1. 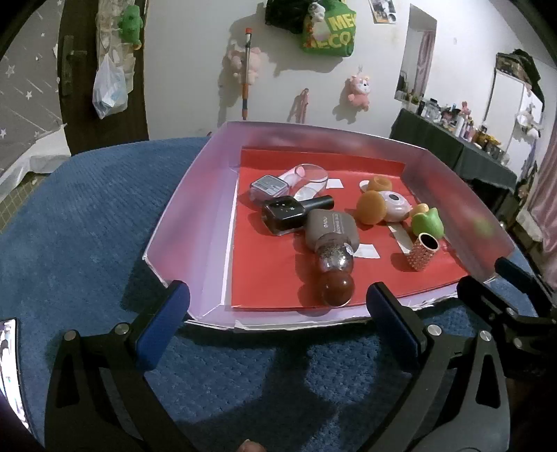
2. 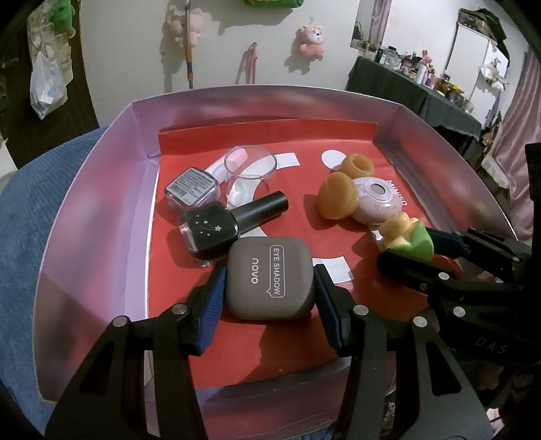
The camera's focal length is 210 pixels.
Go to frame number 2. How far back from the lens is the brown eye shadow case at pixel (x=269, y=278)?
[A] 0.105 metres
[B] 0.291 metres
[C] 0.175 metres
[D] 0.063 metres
A

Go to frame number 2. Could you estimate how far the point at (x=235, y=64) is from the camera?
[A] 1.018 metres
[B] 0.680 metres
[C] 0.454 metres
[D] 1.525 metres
A

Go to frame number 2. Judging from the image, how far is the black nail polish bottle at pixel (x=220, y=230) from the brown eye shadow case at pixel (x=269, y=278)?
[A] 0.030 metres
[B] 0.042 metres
B

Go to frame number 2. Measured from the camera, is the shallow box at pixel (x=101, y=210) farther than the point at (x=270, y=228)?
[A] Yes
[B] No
B

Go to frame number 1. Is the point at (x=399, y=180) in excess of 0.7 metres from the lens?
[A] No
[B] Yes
A

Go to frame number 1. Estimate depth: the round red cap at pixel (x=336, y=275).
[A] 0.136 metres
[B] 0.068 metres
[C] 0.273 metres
A

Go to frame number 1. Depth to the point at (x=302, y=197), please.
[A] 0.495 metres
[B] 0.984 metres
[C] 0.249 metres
C

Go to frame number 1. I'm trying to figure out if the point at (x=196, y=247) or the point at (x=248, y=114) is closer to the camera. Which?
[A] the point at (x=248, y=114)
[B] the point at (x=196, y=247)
B

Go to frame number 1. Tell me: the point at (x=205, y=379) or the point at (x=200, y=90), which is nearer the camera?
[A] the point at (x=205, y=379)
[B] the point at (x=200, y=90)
A

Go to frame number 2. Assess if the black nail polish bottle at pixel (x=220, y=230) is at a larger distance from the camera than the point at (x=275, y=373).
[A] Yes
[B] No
A

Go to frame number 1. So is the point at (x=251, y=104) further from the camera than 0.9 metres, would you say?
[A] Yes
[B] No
A

